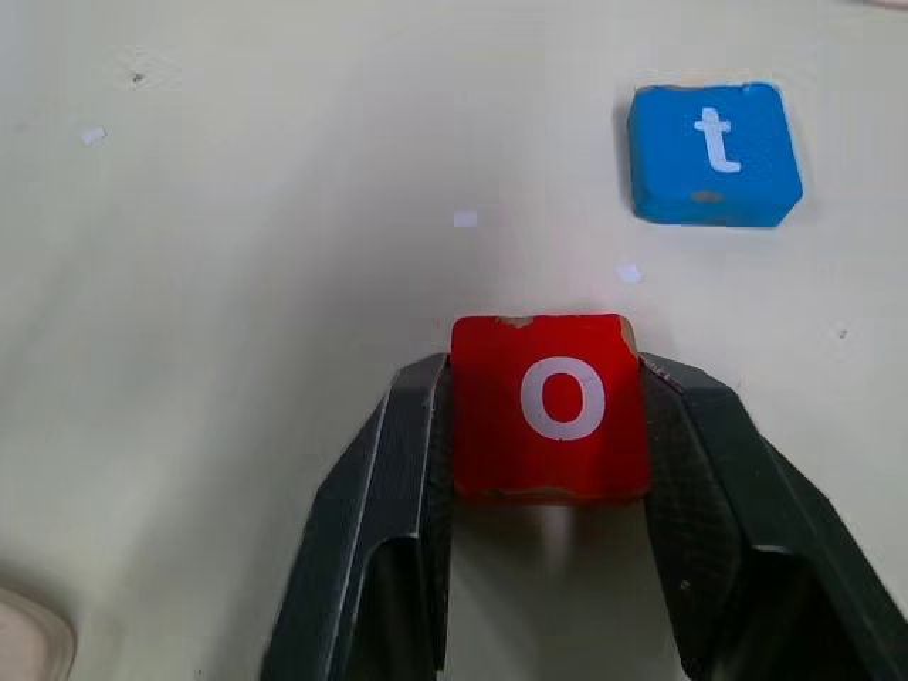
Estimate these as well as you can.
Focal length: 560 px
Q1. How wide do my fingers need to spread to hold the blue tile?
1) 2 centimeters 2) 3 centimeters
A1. 2

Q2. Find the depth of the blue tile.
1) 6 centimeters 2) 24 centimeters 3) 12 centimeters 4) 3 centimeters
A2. 3

